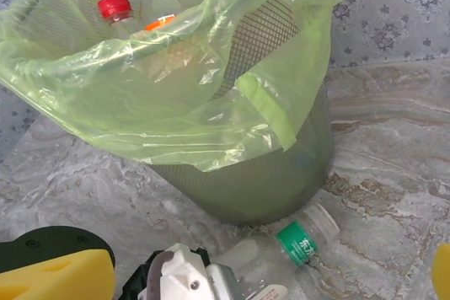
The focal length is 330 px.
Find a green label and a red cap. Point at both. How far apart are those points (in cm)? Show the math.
Green label: at (297, 242), depth ≈ 32.4 cm
Red cap: at (115, 6), depth ≈ 33.9 cm
Gap in the image plane ≈ 30.5 cm
Depth gap = 33.9 - 32.4 = 1.5 cm
Distance = sqrt(gap in the image plane^2 + depth gap^2) = sqrt(30.5^2 + 1.5^2) = 30.5 cm
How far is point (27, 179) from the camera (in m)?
0.592
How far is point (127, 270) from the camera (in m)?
0.416
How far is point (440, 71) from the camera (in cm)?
46.6
